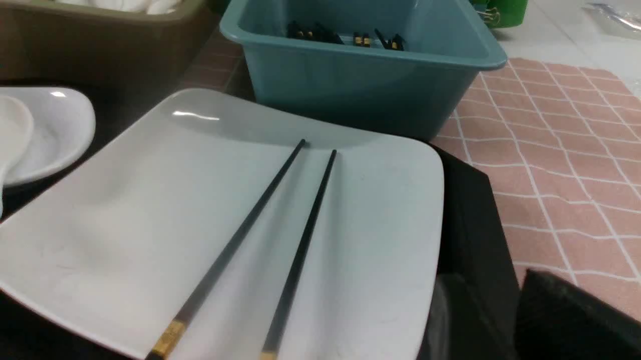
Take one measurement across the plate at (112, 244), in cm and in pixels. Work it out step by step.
Actual size: about 27.2 cm
Edge pixels: (7, 218), (440, 232)
Apparent size = sqrt((440 - 7)^2 + (232 - 218)^2) = 433 px
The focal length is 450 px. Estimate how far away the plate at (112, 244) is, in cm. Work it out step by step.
Depth = focal length * actual size / apparent size = 450 * 27.2 / 433 = 28.3 cm
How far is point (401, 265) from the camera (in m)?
0.291
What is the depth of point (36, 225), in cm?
27.9
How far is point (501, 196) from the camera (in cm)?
39.7
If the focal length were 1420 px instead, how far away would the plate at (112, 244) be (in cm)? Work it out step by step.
Depth = focal length * actual size / apparent size = 1420 * 27.2 / 433 = 89.2 cm
